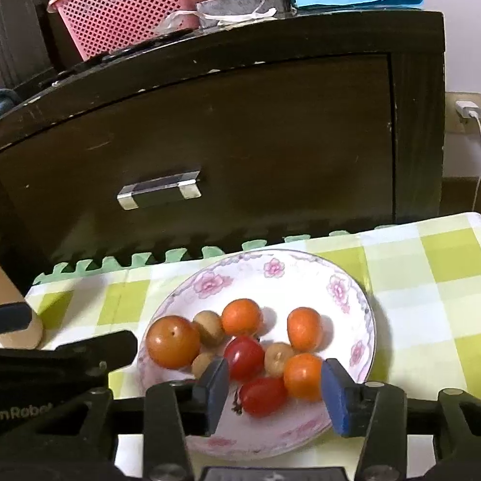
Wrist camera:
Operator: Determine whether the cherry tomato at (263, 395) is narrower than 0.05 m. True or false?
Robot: true
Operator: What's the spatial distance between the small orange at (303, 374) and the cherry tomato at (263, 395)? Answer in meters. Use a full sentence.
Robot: The Euclidean distance from the small orange at (303, 374) to the cherry tomato at (263, 395) measures 0.031 m.
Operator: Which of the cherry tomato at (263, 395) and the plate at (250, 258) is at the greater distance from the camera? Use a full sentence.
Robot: Ranking the cherry tomato at (263, 395) and the plate at (250, 258) by depth, the farther comes out as the plate.
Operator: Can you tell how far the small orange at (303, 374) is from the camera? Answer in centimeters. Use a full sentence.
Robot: The estimated depth of the small orange at (303, 374) from the camera is 22.8 cm.
